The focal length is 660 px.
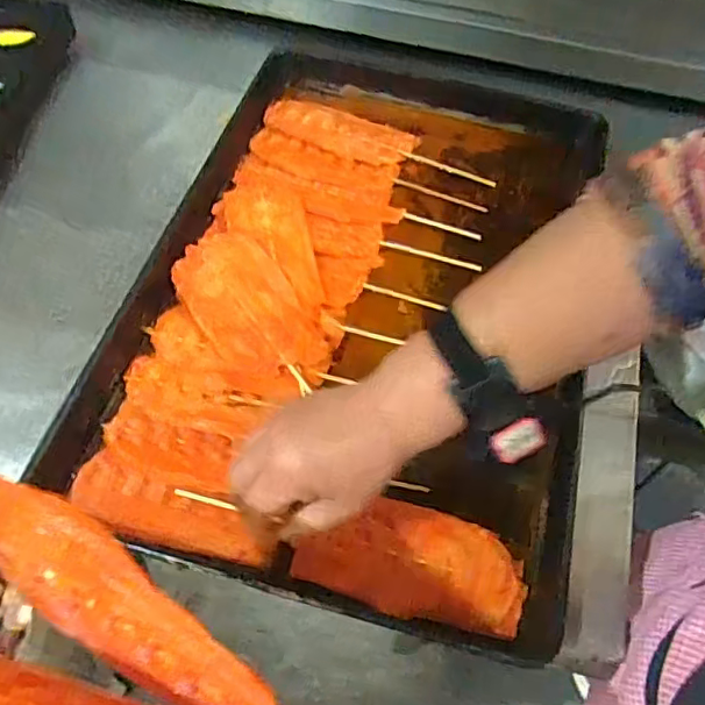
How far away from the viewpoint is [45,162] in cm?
70.7

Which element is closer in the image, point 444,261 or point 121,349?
point 121,349

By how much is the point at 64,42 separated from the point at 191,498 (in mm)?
616

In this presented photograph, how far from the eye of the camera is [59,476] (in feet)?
1.919

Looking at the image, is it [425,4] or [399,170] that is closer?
[399,170]

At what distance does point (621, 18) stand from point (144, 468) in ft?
2.564

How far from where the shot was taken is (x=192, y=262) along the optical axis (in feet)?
2.047

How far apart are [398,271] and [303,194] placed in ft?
0.453

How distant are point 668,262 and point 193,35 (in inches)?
33.68

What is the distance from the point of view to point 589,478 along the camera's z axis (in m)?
0.561

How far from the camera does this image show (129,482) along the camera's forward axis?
1.695 feet

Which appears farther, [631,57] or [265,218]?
[631,57]

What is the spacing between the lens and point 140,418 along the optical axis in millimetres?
551

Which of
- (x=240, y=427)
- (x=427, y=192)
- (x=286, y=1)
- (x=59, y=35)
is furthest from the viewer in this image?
(x=286, y=1)

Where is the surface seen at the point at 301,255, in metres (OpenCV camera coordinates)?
(-0.050, -0.097, 0.652)

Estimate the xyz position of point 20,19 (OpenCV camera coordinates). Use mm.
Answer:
(-402, -403, 793)

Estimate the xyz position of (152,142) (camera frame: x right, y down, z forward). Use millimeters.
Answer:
(-232, -244, 763)

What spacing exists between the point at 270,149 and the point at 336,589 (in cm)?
48.9

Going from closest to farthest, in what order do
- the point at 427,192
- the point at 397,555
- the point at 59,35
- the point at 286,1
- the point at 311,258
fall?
the point at 397,555 < the point at 311,258 < the point at 427,192 < the point at 59,35 < the point at 286,1

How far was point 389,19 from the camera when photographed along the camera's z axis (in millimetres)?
897

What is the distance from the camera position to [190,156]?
75.3 cm

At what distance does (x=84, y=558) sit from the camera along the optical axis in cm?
26.3

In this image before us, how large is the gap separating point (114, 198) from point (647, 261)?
22.85 inches
